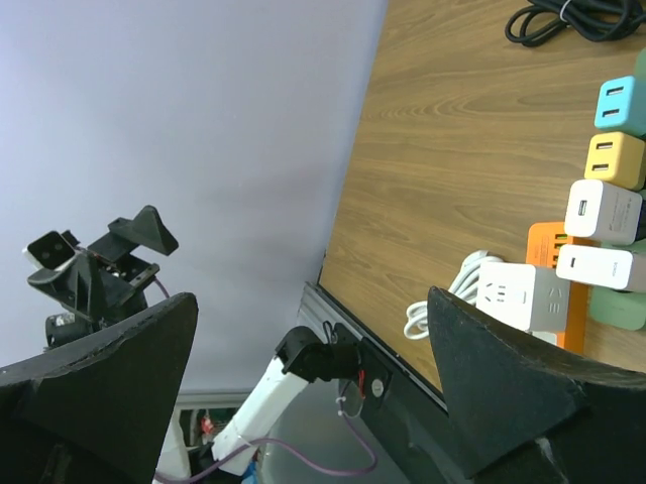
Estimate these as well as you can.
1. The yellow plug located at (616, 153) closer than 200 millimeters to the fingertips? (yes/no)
No.
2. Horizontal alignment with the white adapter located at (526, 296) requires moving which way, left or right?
Right.
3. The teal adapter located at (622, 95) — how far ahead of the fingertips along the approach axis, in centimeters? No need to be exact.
21 centimeters.
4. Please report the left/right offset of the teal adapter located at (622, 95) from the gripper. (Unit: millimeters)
239 millimeters right.
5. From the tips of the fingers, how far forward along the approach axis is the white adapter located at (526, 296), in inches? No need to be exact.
4 inches.
